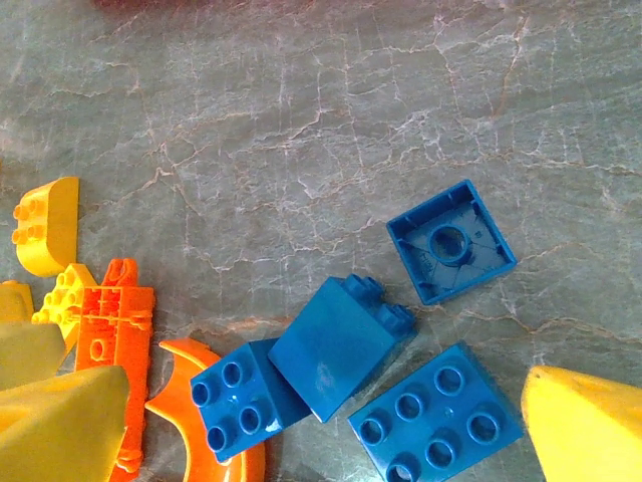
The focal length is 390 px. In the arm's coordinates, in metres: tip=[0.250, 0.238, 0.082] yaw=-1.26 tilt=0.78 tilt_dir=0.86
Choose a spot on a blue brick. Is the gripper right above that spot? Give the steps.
Blue brick: at (444, 419)
Where the gripper would land: (377, 367)
Error right in the image ≈ 0.018 m
Error up in the image ≈ -0.016 m
Image right, in the arm's axes = (cos(yaw), sin(yaw)) = (cos(-1.26), sin(-1.26)) = (0.306, -0.952)
Image up, in the arm's axes = (-sin(yaw), cos(yaw)) = (0.952, 0.306)
Move = error right × image right + error up × image up = 0.018 × (0.306, -0.952) + (-0.016) × (0.952, 0.306) = (-0.010, -0.022) m
Goal = tip + move = (0.250, 0.238) + (-0.010, -0.022) = (0.240, 0.216) m
Length of the move = √((-0.010)² + (-0.022)²) = 0.024 m
Lined up (within 0.02 m)? 0.024 ≥ 0.02, so no
